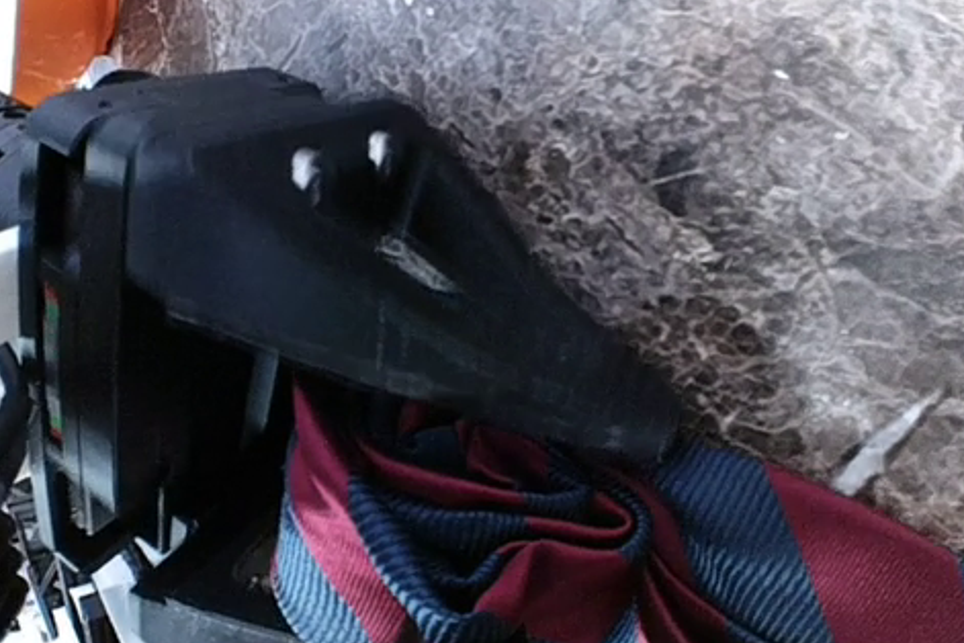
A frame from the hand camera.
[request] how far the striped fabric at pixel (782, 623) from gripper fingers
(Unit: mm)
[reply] 48 mm
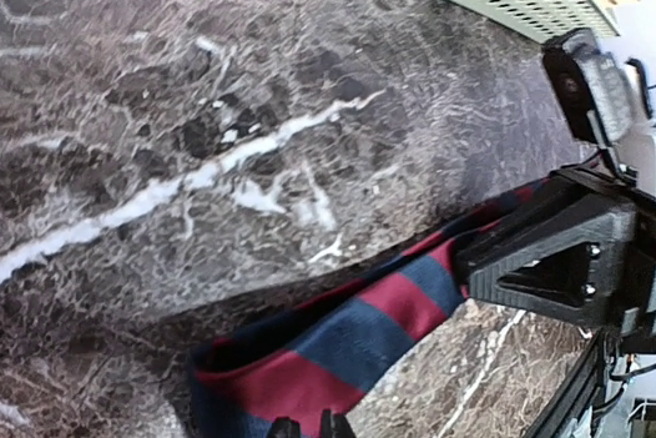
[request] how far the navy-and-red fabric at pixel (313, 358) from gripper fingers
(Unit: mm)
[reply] 36 mm
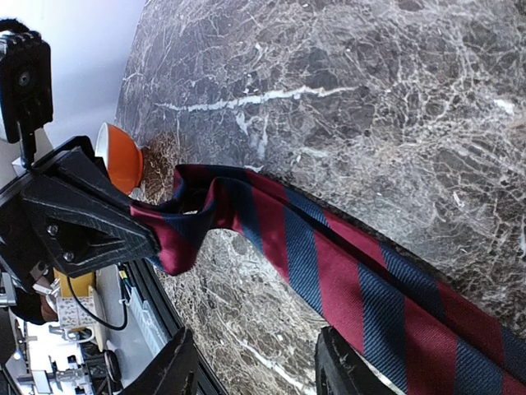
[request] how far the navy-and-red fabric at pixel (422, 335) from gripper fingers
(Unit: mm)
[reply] 63 mm
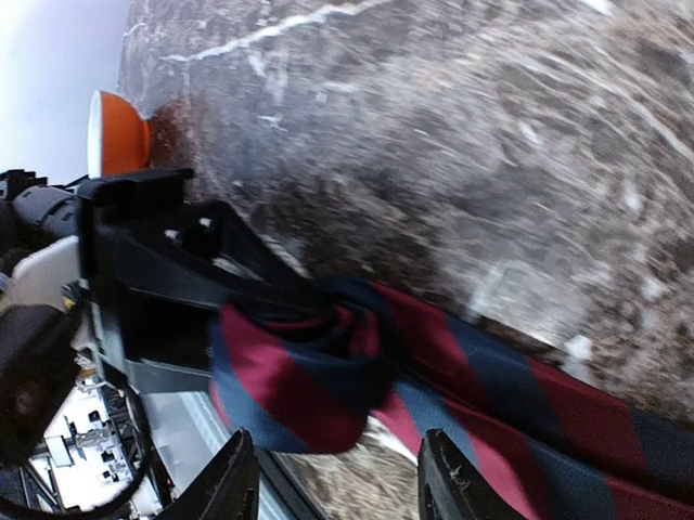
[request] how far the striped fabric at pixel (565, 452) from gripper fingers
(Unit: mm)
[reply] 65 mm
